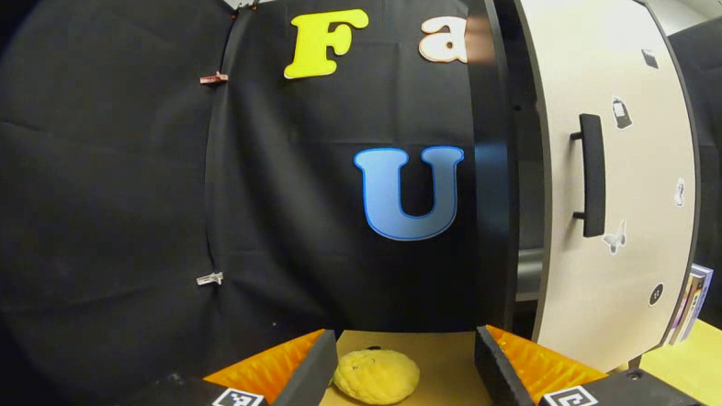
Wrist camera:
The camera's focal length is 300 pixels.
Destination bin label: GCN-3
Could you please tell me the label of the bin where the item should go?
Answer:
The item should go in the bin labelled GCN-3.
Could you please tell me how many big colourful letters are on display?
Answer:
There are three big letters on display.
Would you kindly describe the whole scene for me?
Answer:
A gripper with orange and black fingers is positioned around a bumpy yellow object at the bottom of the view. Behind it hangs a black cloth decorated with a yellow F, a pale letter a and a blue U. To the right is an open pale door with a dark handle and several small stickers, with some books beyond it.
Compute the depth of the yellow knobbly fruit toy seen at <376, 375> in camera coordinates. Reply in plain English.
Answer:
The distance from the camera to the yellow knobbly fruit toy seen at <376, 375> comes out to 47.4 centimetres.
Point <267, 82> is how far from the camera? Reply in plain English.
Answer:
The distance from the camera to point <267, 82> comes out to 82.9 centimetres.
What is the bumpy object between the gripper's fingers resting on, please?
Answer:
A yellowish flat surface
